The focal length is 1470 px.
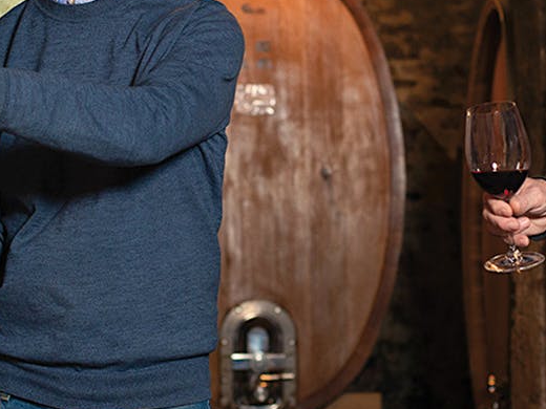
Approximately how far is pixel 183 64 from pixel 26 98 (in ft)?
0.92

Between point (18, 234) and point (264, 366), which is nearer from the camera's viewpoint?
point (18, 234)

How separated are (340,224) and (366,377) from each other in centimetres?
264

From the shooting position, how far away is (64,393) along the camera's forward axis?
1.95 metres

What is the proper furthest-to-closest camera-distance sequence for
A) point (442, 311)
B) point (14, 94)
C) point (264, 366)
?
point (442, 311)
point (264, 366)
point (14, 94)

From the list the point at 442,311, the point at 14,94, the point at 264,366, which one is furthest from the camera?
the point at 442,311

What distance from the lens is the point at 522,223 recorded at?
7.54 ft

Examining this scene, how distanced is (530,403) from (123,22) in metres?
3.47

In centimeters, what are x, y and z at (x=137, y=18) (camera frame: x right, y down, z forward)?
(-19, -26, 207)

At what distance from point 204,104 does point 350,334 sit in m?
3.82

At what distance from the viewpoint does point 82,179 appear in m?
1.99

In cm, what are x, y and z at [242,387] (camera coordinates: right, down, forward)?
(-12, 70, 564)

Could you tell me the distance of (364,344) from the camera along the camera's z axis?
5675 mm

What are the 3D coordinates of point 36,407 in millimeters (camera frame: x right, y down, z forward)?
(-315, 271, 1970)

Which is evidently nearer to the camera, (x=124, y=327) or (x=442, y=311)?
(x=124, y=327)

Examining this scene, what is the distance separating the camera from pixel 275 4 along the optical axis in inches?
226

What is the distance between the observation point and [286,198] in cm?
574

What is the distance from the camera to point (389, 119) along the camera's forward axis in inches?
228

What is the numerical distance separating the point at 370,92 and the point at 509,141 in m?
3.62

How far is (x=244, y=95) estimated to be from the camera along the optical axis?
5824mm

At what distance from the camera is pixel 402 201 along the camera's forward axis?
5788mm

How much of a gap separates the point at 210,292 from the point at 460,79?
6.58m
